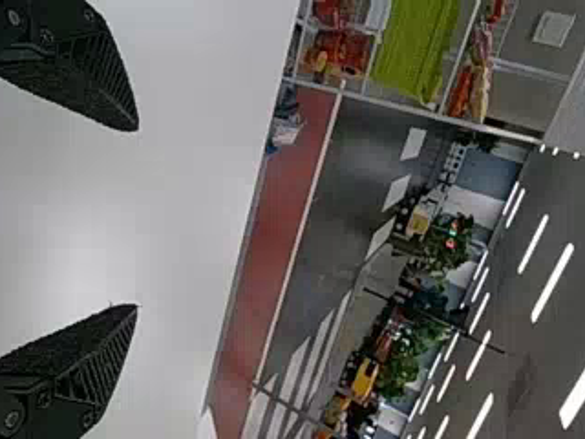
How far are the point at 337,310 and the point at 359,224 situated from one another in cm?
153.0

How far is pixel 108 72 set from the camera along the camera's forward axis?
16.3 cm

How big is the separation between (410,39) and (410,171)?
22.538 feet

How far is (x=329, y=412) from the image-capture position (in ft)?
26.762

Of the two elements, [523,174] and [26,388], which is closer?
[26,388]

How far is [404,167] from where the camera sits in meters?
7.173

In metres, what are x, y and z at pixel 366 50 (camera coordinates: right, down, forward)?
(0.274, -0.627, 1.462)

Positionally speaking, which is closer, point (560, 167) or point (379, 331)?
point (560, 167)

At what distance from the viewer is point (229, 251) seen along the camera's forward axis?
1.950ft

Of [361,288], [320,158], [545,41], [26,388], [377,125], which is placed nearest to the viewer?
[26,388]

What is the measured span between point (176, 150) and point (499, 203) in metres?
11.857

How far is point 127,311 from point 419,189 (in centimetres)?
1023.4

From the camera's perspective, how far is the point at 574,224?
5789mm

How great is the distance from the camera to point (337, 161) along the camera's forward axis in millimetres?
3658

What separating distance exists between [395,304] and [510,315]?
3.669m

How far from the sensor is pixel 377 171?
530.2 cm

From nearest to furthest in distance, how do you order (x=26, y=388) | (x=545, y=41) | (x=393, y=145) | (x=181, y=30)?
(x=26, y=388) < (x=181, y=30) < (x=545, y=41) < (x=393, y=145)

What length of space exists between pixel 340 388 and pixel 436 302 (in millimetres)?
3100

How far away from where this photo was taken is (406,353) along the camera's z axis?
1009.9 cm

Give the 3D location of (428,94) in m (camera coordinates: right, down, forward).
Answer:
(0.496, -0.457, 1.440)

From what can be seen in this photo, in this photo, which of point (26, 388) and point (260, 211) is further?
point (260, 211)

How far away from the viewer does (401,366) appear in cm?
998.2

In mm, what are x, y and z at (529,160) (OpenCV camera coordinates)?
(6491, -1631, 10834)
